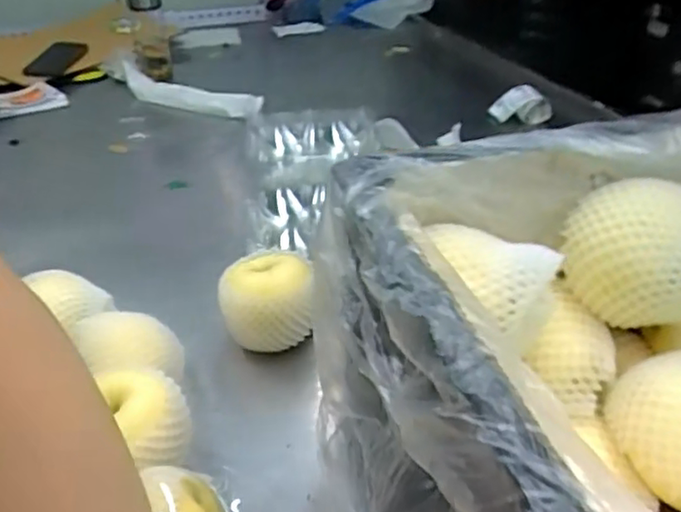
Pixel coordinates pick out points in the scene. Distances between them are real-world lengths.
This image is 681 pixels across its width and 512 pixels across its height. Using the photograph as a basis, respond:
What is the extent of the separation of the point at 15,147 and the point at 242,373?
0.713 metres

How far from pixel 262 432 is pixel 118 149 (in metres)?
0.715

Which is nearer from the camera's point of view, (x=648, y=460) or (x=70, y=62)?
(x=648, y=460)

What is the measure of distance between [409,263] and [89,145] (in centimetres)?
98.0

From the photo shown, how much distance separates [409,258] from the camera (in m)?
0.340

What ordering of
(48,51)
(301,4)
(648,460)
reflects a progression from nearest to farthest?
(648,460)
(48,51)
(301,4)

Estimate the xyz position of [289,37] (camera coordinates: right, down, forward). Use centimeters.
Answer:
(-14.7, -62.5, 187.4)

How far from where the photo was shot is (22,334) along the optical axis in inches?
9.36

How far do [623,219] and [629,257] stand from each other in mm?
26

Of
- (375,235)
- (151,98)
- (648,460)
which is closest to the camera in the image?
(375,235)

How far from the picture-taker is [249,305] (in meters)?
0.631

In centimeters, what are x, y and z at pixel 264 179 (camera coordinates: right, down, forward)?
(-10.3, -10.4, 88.2)

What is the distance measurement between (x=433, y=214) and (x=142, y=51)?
1.195 meters

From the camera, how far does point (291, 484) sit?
21.45 inches

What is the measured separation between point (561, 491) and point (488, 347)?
72mm

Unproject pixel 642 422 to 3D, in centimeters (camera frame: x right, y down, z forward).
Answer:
(18.9, 10.4, 40.8)

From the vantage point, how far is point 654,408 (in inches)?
16.03

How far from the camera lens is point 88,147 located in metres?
1.162

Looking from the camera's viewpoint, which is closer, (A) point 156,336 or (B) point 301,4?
(A) point 156,336

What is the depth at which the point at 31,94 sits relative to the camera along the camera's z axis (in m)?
1.232

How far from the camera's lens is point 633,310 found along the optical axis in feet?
1.435

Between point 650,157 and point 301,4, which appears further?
point 301,4

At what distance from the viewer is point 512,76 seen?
4.377 ft
